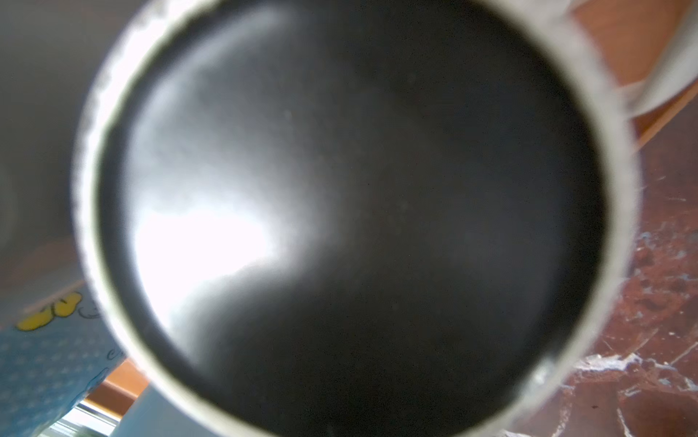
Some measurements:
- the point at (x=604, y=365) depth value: 164mm
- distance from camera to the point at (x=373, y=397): 54mm
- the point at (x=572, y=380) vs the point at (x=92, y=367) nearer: The point at (x=92, y=367)
